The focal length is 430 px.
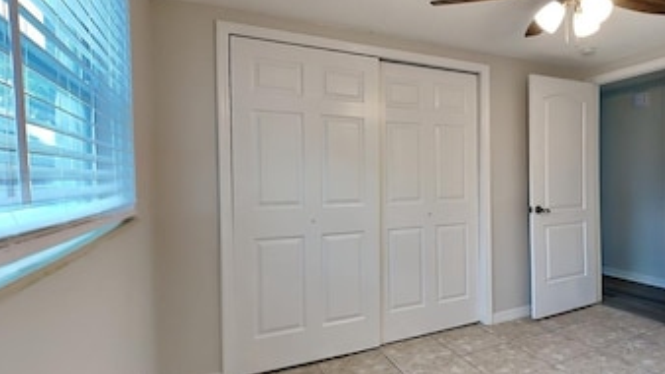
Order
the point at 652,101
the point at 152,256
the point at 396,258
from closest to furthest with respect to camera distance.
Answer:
the point at 152,256 → the point at 396,258 → the point at 652,101

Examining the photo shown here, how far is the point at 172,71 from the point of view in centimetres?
261

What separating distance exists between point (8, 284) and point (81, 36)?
812mm

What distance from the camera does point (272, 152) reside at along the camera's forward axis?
8.94 ft

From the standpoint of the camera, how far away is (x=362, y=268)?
9.42 ft

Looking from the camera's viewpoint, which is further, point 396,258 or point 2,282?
point 396,258

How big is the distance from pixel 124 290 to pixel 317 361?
1428mm

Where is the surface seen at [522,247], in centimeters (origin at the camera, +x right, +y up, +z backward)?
(155, -49, -318)

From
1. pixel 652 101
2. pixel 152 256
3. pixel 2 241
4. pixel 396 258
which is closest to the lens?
pixel 2 241

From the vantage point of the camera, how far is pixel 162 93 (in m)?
2.60

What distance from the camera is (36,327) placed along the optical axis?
0.93 metres

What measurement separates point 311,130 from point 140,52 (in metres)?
0.91

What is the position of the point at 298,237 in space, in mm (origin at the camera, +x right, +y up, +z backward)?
(-153, -308, -2779)

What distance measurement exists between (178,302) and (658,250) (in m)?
4.30

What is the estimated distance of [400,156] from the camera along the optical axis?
294 cm

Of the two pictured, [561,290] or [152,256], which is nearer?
[152,256]

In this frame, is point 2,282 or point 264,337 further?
point 264,337

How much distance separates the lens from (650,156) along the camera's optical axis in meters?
3.80

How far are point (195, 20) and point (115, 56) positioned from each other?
960mm

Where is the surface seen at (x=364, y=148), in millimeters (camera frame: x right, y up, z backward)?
(256, 250, -2837)

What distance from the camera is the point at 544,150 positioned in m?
3.04

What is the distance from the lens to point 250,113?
2688mm

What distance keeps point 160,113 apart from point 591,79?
10.3 ft
